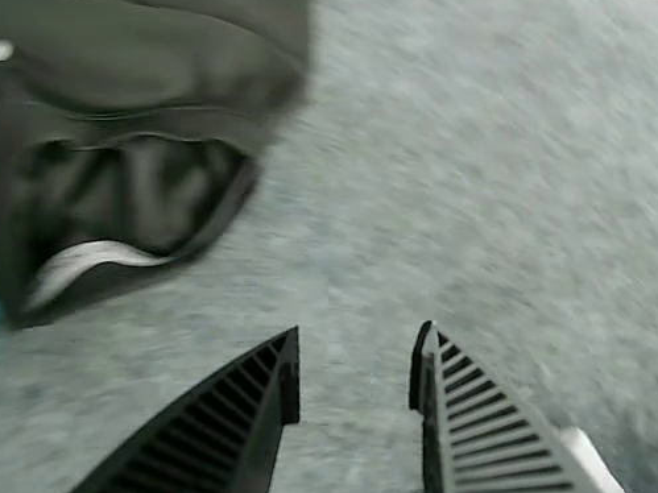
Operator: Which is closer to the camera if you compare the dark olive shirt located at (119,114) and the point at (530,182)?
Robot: The dark olive shirt located at (119,114).
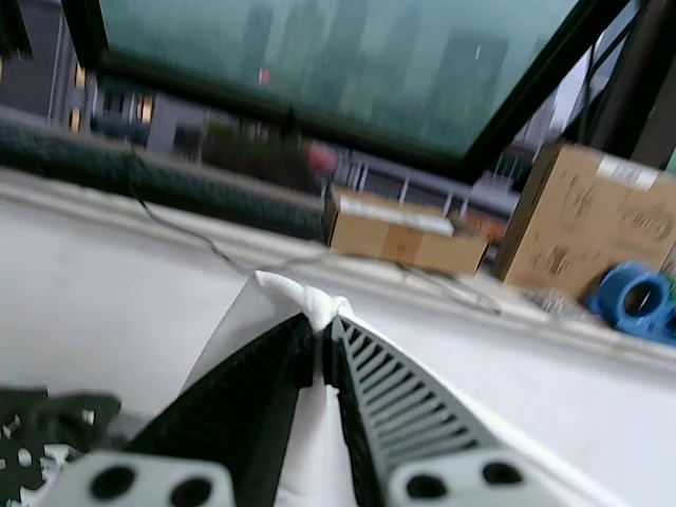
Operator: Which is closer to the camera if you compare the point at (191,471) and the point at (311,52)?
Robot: The point at (191,471).
